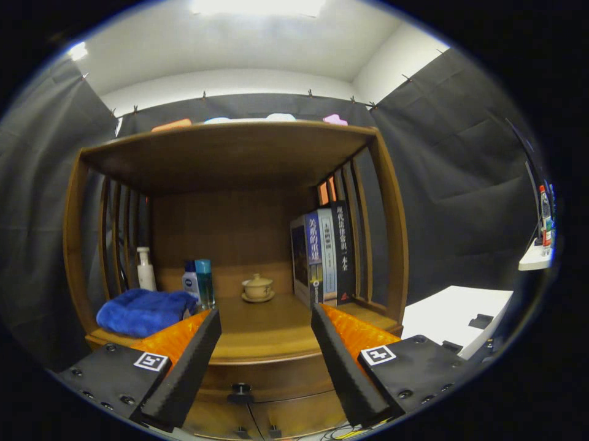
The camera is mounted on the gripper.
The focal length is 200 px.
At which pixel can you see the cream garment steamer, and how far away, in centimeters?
can't see any cream garment steamer
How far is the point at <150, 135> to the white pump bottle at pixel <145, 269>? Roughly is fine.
37 cm
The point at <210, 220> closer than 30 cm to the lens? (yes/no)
no
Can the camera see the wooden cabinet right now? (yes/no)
yes
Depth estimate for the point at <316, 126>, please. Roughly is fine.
29 cm
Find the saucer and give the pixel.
<259, 299>
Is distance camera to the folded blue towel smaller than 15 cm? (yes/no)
no
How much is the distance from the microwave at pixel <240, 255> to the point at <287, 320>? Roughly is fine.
not in frame
